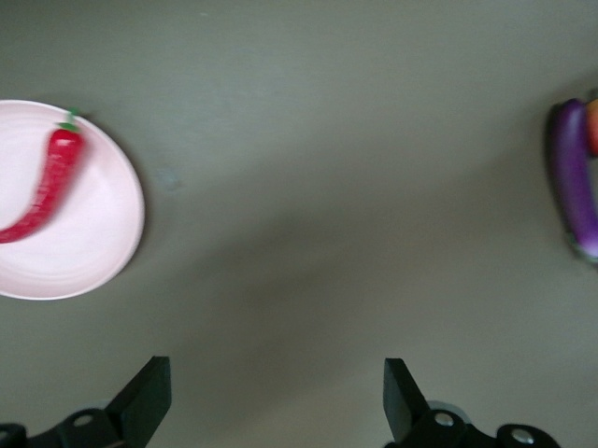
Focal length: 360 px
Has the spot at <28, 85> got more than 27 centimetres of space between it and the camera? Return a boolean.
True

Has the spot at <110, 326> got more than 28 centimetres of space between it and the camera? Return a boolean.
True

Has the spot at <172, 225> got more than 90 centimetres of space between it and the camera? Return a boolean.
False

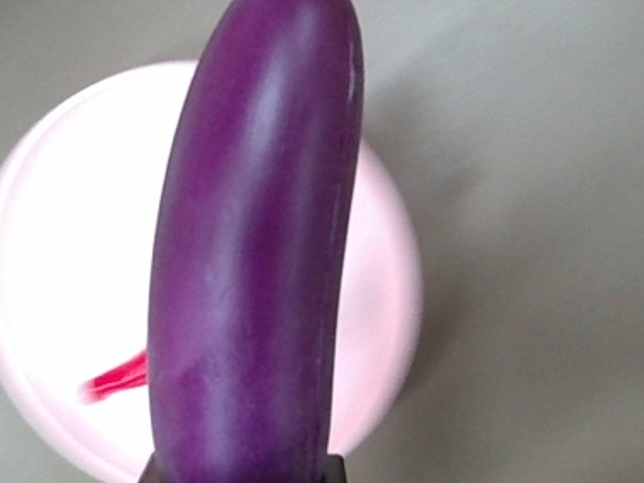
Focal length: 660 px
Has the spot at <288, 226> got more than 7 centimetres of space between it and the camera? Return a boolean.
True

Has the spot at <133, 182> got more than 20 centimetres of space between it and the camera? Return a boolean.
True

Has the spot at <339, 282> got more than 20 centimetres of space between it and the camera? Return a boolean.
False

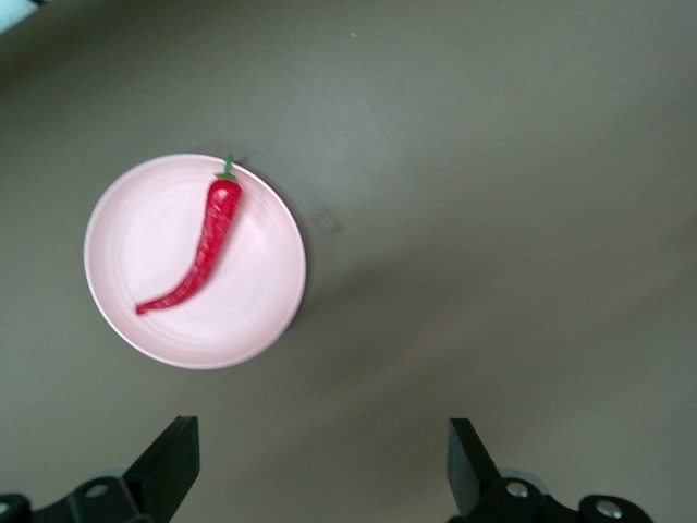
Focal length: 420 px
Has the spot at <132, 17> got more than 80 centimetres of space between it and the camera? Return a boolean.
False

Has the spot at <581, 385> got more than 60 centimetres of space between it and the camera? Return a boolean.
False

Has the spot at <264, 502> got more than 70 centimetres of space between it and the camera? Return a boolean.
False

